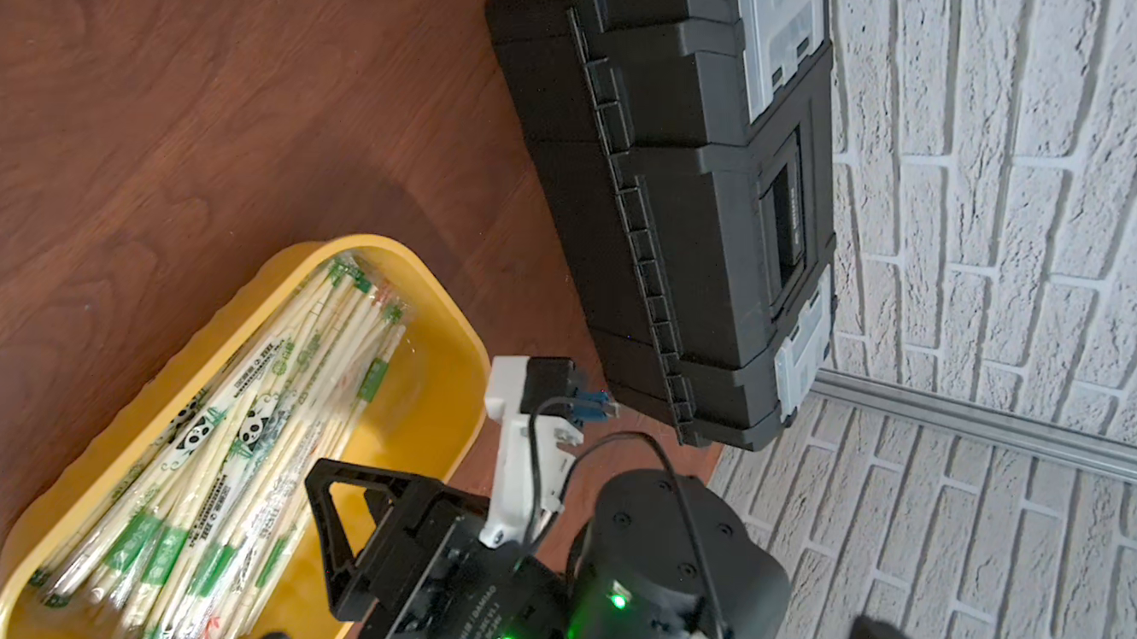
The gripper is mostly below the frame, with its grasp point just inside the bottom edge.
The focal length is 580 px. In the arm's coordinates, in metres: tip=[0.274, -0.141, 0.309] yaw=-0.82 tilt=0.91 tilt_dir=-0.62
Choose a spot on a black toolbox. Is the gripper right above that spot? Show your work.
Black toolbox: at (689, 146)
Where the gripper would land: (92, 299)
Gap right in the picture ~ 0.282 m
Gap up in the picture ~ 0.056 m
Picture right, in the arm's axes = (cos(yaw), sin(yaw)) = (cos(-0.82), sin(-0.82)) = (0.682, -0.731)
Picture up, in the arm's axes = (-sin(yaw), cos(yaw)) = (0.731, 0.682)
Move = gap right * picture right + gap up * picture up = 0.282 * (0.682, -0.731) + 0.056 * (0.731, 0.682) = (0.233, -0.168) m
Target = tip + move = (0.274, -0.141) + (0.233, -0.168) = (0.507, -0.309) m
Distance to move = sqrt(0.233**2 + (-0.168)**2) = 0.287 m
Lined up (within 0.02 m)? 0.287 >= 0.02, so no
